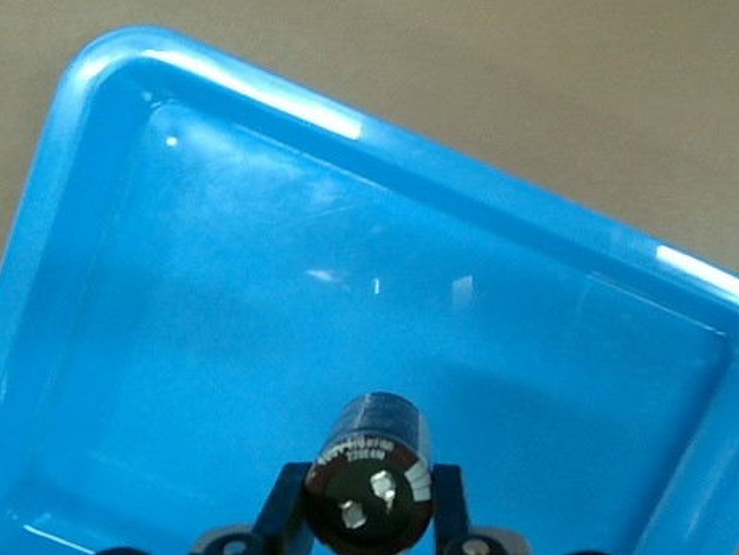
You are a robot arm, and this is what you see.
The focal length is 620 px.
If I'm looking through this camera, how far away is the surface at (518, 512)?
=> The camera sees the surface at (518, 512) at a depth of 293 mm.
Compute the norm of the vector from the surface at (518, 512) to the surface at (484, 186).
=> The surface at (518, 512) and the surface at (484, 186) sit about 159 mm from each other.
What's the as-the-crow-flies distance from the surface at (132, 212) to the surface at (305, 100)?
=> A straight line from the surface at (132, 212) to the surface at (305, 100) would be 99 mm long.
what's the real distance the surface at (425, 291) to the surface at (600, 379)
=> The vector from the surface at (425, 291) to the surface at (600, 379) has a length of 92 mm.
Out of the surface at (305, 100) and the surface at (425, 291), which one is the farther away?
=> Ranking the surface at (305, 100) and the surface at (425, 291) by depth, the farther comes out as the surface at (425, 291).
Checking: how far is the surface at (600, 379) from my camera right now?
=> The distance between the lens and the surface at (600, 379) is 282 mm.
How far into the scene is the surface at (132, 212), counting from the camera?
=> The surface at (132, 212) appears at a camera distance of 282 mm.
